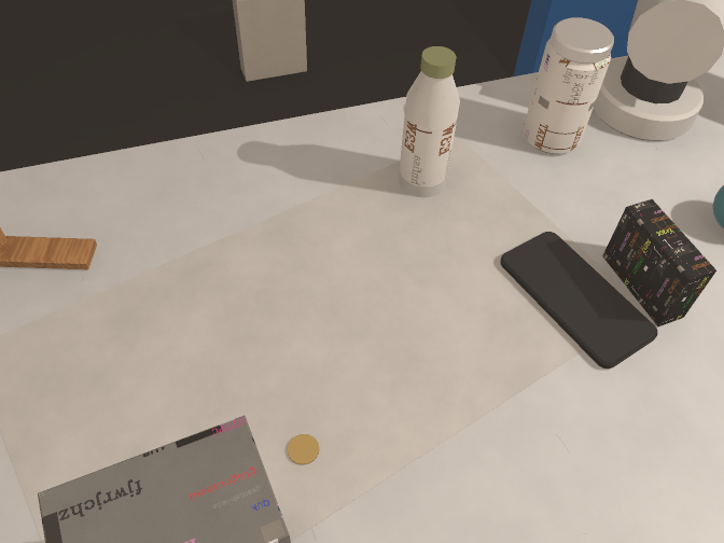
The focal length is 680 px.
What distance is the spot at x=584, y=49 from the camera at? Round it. 64 centimetres
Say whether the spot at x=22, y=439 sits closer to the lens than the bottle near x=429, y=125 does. yes
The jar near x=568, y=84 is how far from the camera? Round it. 67 centimetres
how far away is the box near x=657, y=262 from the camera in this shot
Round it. 58 centimetres
